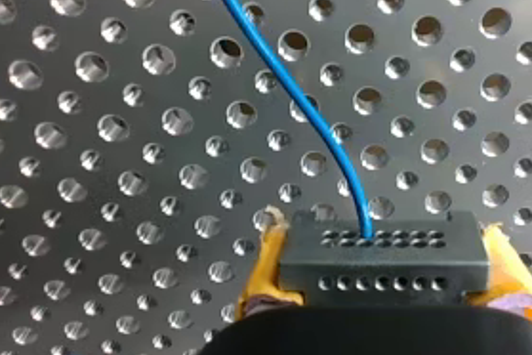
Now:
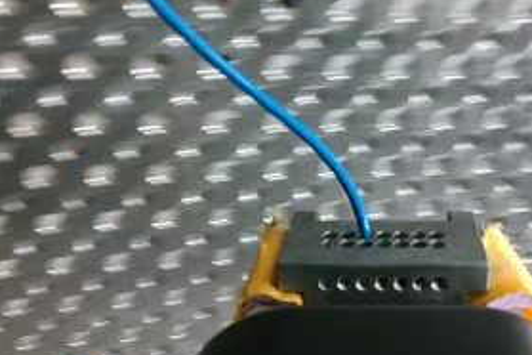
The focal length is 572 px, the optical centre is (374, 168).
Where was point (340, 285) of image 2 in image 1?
moved
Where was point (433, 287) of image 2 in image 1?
moved
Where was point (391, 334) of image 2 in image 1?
on the gripper
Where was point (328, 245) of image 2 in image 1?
on the gripper
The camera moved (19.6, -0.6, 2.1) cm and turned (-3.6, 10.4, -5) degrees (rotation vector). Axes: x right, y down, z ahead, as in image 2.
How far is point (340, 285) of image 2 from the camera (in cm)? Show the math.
In image 1: it moved, so can't triangulate
Depth by eye: about 11.2 cm
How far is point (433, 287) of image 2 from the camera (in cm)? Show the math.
In image 1: it moved, so can't triangulate
Depth by eye: about 11.1 cm
